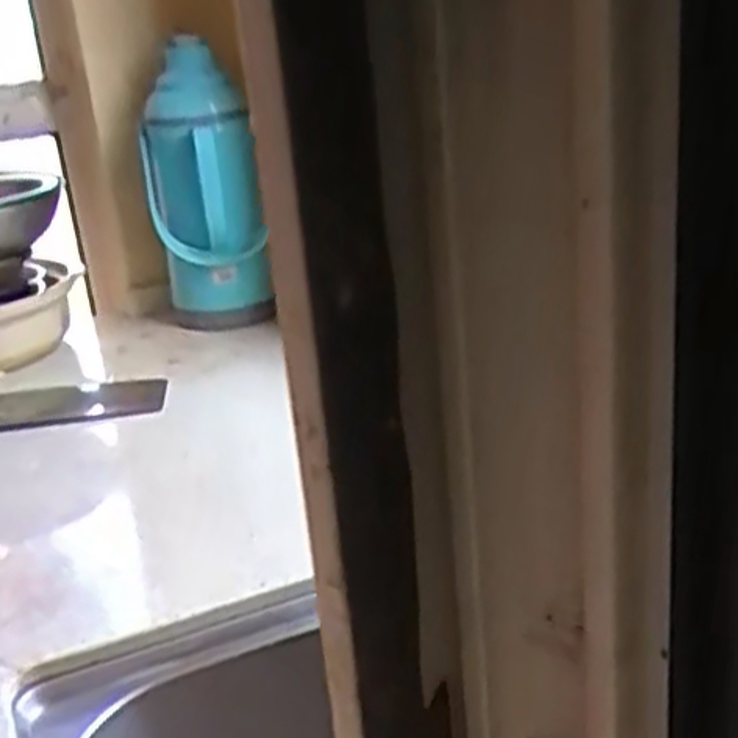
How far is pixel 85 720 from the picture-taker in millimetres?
736

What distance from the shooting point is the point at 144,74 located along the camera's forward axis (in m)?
1.372

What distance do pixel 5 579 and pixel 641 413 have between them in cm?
140.8

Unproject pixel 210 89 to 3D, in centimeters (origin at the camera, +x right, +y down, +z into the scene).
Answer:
(-20.5, -36.1, 130.9)

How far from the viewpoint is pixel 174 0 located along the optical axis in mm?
1328

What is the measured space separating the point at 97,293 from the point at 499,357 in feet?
5.107

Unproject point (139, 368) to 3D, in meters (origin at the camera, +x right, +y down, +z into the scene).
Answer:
(-0.301, -0.001, 1.329)

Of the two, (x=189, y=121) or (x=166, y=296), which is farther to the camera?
(x=166, y=296)

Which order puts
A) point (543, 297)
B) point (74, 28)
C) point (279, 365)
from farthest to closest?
point (74, 28) → point (279, 365) → point (543, 297)

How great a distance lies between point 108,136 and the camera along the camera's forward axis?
4.632 ft

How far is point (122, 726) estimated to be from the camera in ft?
2.417

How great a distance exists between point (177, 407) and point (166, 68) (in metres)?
0.463

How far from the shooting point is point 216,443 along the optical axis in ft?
3.955

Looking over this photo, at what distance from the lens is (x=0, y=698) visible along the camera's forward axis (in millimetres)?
728

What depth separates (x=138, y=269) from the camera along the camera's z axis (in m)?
1.481

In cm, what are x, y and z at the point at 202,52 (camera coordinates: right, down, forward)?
(-21.6, -41.1, 131.2)

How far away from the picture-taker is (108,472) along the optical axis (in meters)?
1.397

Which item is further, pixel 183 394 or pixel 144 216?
pixel 144 216

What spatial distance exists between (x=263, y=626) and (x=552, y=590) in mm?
711

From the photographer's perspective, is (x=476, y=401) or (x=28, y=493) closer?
(x=476, y=401)

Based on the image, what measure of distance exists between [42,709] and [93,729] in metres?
0.040

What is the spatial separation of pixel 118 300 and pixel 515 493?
147.2 centimetres

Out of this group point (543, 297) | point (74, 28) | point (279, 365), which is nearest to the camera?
point (543, 297)
